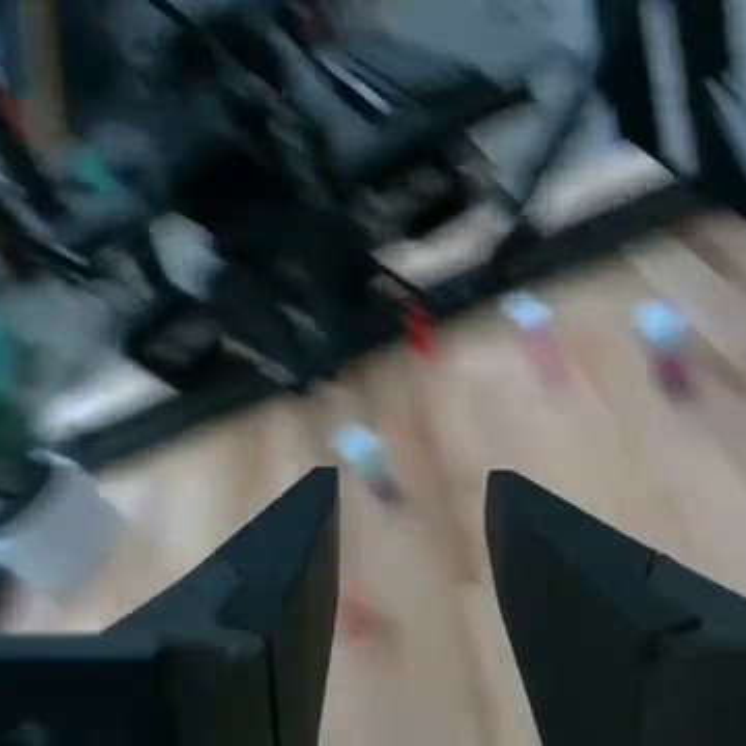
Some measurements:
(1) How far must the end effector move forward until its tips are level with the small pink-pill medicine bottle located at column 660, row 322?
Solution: Approximately 0.314 m
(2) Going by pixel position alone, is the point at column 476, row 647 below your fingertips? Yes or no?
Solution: Yes
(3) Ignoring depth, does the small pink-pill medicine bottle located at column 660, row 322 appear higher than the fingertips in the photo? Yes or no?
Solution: Yes
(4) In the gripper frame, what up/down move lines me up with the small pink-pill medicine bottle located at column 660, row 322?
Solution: Down 0.055 m
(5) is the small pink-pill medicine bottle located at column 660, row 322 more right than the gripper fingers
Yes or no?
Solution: Yes
